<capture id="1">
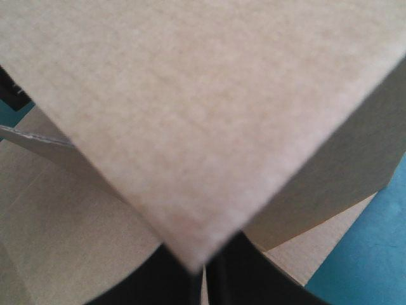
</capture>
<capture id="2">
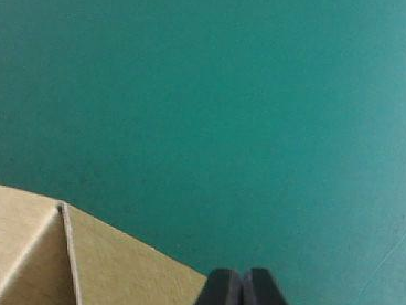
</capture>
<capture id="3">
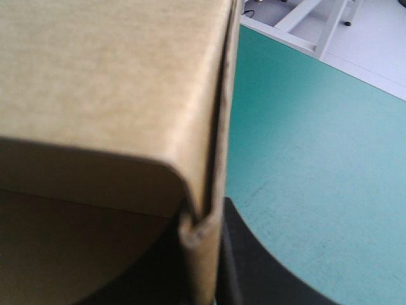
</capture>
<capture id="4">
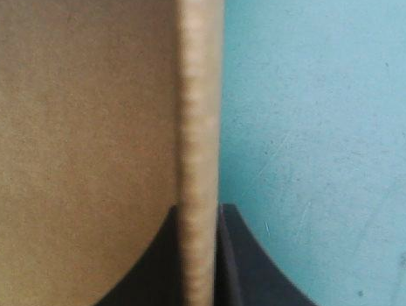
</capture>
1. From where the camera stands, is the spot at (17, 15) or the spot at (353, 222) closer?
spot at (17, 15)
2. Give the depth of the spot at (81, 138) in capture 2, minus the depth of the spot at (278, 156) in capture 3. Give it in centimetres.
12.1
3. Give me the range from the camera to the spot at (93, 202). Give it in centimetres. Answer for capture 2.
45.3
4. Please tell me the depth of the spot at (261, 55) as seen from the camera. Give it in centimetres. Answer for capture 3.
53.4
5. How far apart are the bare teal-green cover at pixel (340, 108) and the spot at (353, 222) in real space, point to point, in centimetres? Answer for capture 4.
8.8
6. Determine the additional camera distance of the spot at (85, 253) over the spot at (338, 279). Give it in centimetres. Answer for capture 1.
8.7
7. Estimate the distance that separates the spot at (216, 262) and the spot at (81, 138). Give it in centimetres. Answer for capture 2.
19.0
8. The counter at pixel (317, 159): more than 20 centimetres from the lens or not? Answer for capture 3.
Yes.
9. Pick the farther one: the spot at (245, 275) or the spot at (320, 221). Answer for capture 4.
spot at (320, 221)
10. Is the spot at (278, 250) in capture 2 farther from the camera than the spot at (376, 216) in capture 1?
Yes.
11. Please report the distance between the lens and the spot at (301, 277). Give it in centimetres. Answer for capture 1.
22.8
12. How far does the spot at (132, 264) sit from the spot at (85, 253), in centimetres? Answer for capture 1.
5.5
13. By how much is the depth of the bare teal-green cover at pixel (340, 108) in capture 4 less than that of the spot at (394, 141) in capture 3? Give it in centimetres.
7.6
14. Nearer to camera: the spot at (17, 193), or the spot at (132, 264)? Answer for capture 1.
spot at (132, 264)
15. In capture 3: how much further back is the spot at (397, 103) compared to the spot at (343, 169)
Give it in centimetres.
11.3
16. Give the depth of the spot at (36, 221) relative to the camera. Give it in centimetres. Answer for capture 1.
34.6
